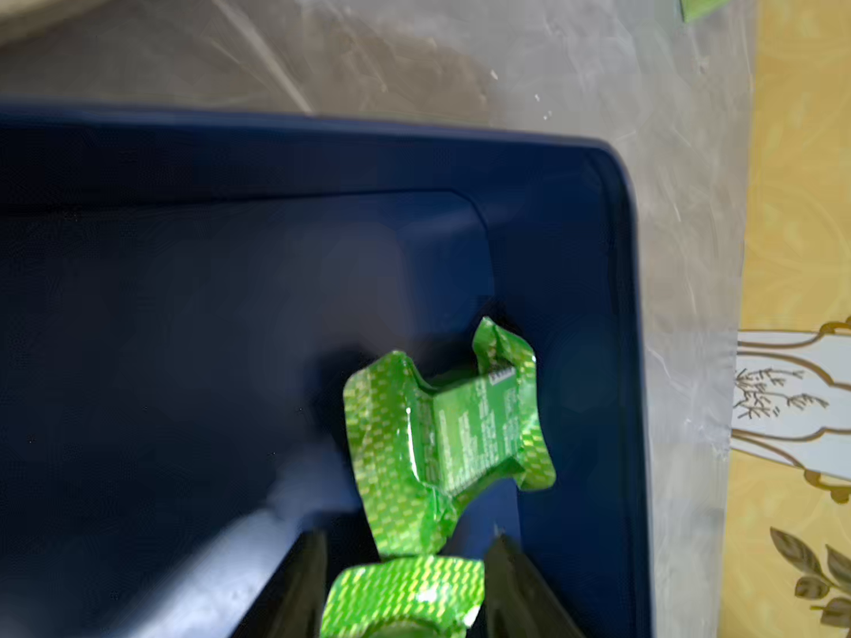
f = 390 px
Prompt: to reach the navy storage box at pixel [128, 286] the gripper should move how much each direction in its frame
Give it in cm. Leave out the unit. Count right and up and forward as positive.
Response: [-6.2, 5.7, 2.2]

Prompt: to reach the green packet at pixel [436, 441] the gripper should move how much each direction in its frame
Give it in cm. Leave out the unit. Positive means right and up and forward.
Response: [1.2, 0.6, 3.1]

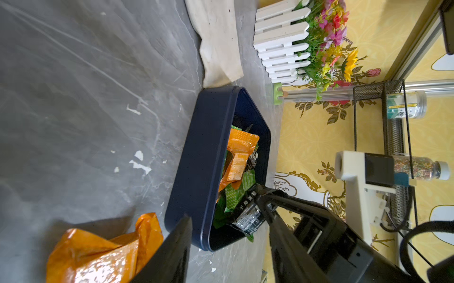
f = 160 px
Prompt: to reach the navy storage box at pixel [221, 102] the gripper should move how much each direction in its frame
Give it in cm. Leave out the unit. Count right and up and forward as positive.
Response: [-0.8, 3.6, 13.0]

